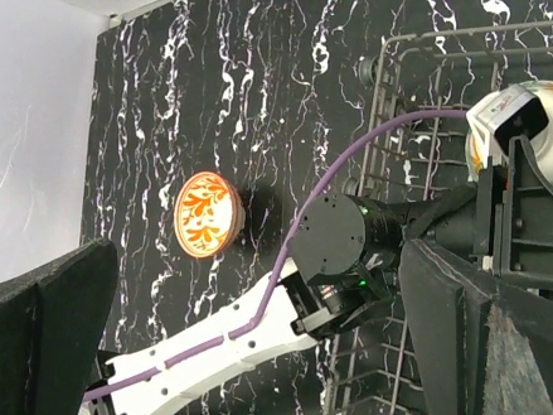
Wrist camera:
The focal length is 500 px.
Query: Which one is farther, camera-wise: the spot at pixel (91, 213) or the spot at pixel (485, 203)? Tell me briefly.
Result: Probably the spot at pixel (91, 213).
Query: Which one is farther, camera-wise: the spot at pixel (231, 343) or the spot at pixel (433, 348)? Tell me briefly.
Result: Probably the spot at pixel (231, 343).
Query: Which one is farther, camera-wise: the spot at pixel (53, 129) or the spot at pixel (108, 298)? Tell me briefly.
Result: Probably the spot at pixel (53, 129).
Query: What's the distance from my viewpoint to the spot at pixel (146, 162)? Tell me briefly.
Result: Approximately 0.855 m.
